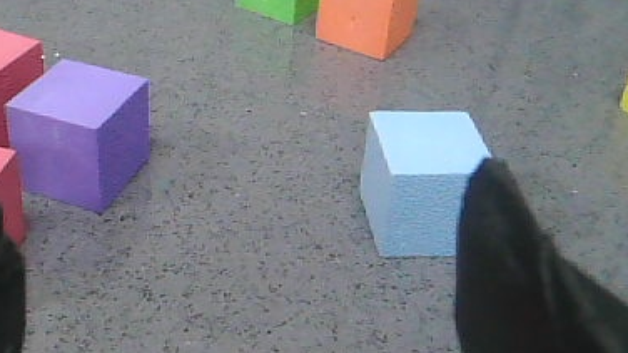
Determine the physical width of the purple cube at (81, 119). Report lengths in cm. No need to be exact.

9 centimetres.

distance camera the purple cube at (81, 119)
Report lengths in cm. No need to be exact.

46 centimetres.

